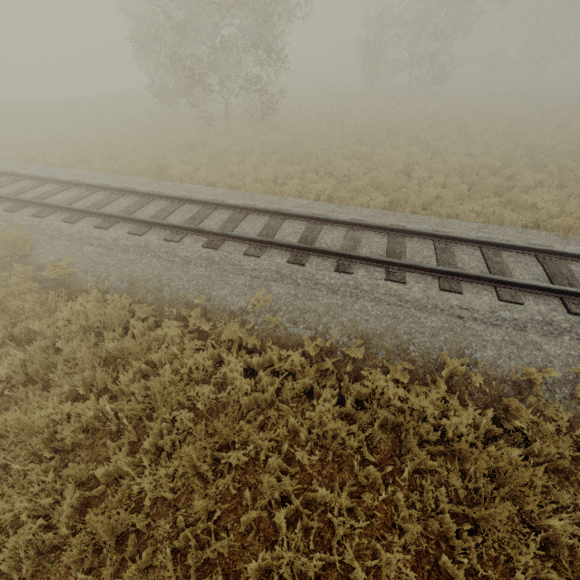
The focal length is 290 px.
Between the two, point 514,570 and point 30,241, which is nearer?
point 514,570

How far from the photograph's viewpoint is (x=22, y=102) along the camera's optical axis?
76.0 feet

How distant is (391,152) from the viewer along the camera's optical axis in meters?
13.9

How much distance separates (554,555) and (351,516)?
2.35 meters

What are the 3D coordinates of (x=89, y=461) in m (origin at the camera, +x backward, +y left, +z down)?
(-4.03, 2.79, 2.38)

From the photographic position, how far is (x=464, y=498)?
12.5 feet

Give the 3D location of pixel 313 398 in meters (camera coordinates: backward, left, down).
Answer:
(-4.87, -0.39, 1.82)

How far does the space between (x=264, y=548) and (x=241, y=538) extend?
293 mm

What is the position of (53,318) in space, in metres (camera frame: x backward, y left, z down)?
(-5.77, 4.71, 0.57)

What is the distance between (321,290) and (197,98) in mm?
14577

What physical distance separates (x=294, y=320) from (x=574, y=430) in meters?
4.61

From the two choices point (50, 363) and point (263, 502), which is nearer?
point (263, 502)

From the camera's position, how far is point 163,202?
896cm

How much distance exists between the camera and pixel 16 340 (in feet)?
18.7

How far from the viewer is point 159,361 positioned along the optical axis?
5.19 metres

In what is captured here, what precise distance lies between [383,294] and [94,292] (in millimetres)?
6055

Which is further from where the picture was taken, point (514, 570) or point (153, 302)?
point (153, 302)

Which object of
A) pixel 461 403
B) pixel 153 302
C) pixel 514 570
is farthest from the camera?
pixel 153 302

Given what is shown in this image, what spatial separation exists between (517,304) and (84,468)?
7.59 m

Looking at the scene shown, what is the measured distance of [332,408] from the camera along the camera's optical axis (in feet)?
14.0

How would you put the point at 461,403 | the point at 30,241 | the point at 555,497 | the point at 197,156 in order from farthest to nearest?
the point at 197,156 → the point at 30,241 → the point at 461,403 → the point at 555,497

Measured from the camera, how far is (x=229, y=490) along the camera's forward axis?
3863 millimetres
